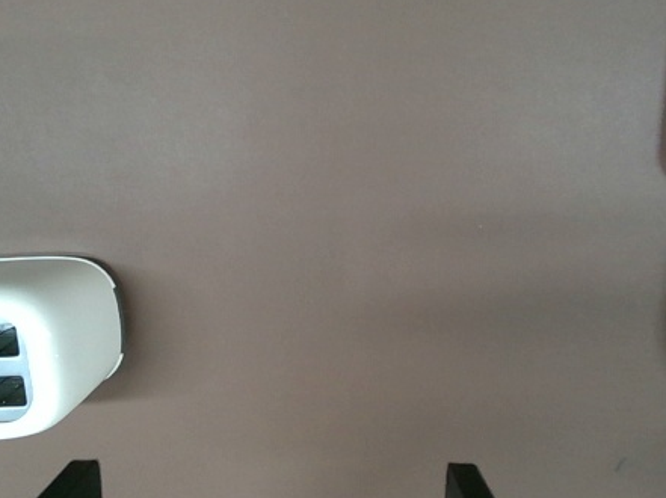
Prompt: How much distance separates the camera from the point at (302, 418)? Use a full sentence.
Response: The range from the camera to the point at (302, 418) is 62.5 cm.

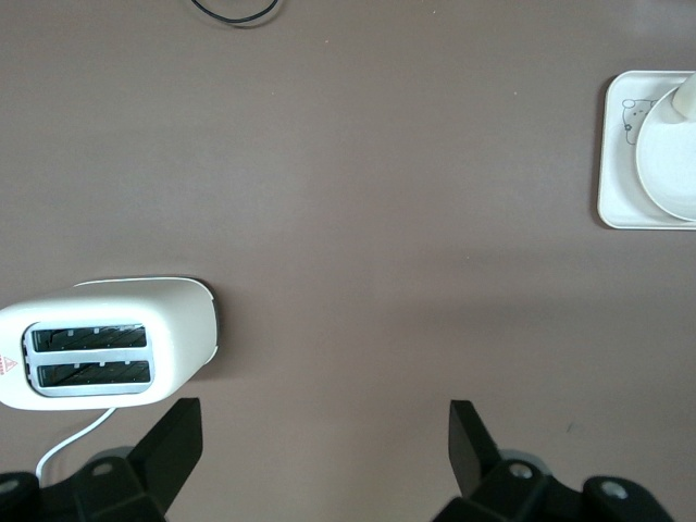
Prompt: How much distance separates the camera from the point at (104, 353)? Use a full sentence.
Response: The range from the camera to the point at (104, 353) is 48.5 cm.

